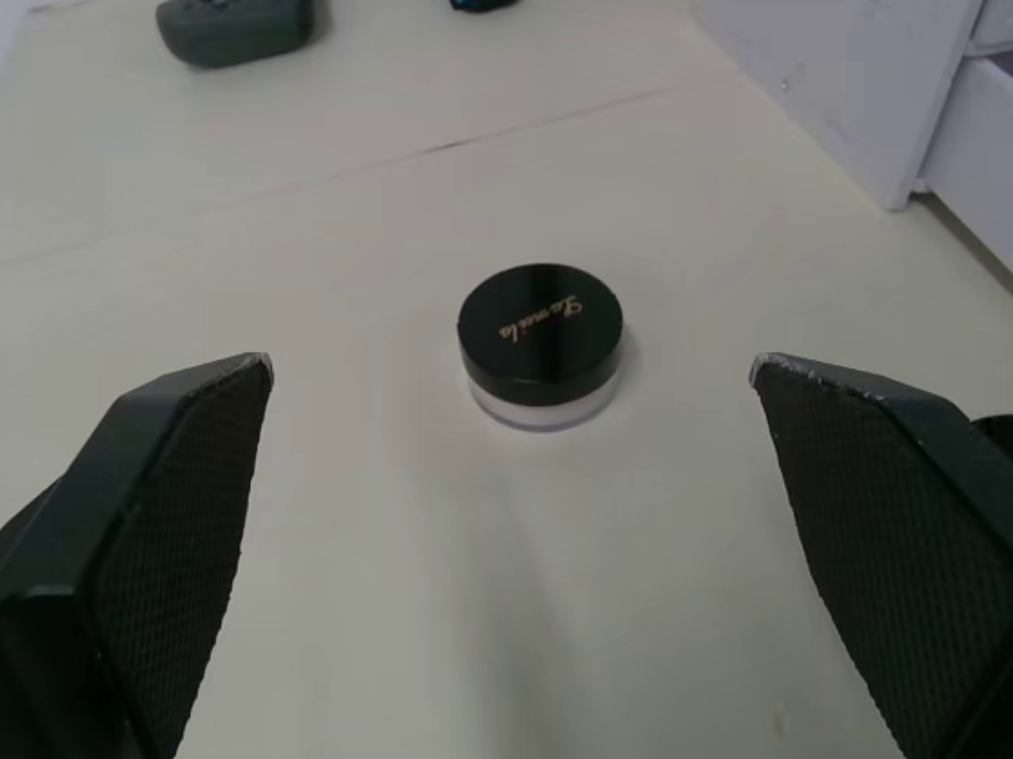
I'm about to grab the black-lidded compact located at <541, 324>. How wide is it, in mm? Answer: About 48 millimetres, judging by the image.
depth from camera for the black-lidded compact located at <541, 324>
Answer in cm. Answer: Estimated at 22.5 centimetres.
